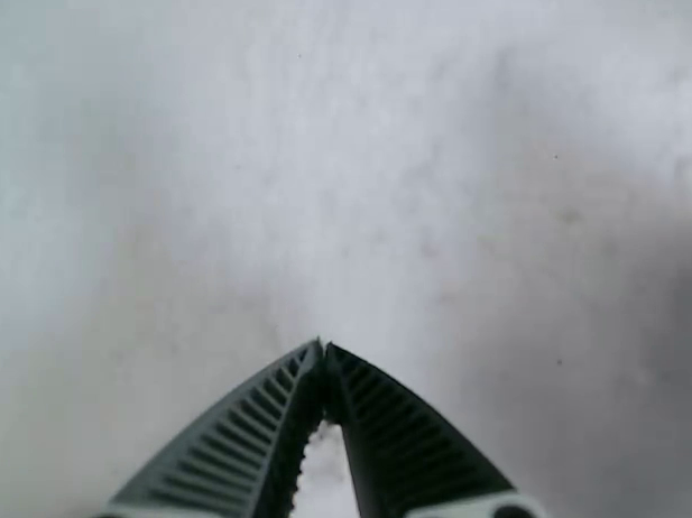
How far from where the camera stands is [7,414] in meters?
0.176

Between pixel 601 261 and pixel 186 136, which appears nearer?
pixel 601 261

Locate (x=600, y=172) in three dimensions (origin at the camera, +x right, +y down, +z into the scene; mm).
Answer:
(79, -27, 157)

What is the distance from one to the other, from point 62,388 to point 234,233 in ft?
0.259

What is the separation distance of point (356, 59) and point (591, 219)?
0.311ft

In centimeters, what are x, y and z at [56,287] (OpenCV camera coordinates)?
(-10.3, 1.0, 18.2)

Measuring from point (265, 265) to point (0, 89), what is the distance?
5.20 inches

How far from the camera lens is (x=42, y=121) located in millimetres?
195

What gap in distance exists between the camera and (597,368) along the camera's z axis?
0.149 m

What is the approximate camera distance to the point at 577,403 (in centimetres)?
14.8

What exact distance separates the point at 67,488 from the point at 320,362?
0.110 m

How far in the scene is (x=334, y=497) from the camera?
0.505ft

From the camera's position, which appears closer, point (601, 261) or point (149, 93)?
point (601, 261)

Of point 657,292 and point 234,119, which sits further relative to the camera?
point 234,119

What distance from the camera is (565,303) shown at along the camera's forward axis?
6.03 inches

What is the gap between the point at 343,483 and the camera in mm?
154

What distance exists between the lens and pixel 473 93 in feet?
0.552

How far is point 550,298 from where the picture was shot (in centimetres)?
15.4

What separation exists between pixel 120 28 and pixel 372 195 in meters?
0.120

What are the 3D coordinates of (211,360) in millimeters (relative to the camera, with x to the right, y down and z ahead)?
(-44, 34, 168)

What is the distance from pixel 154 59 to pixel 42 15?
5.6cm
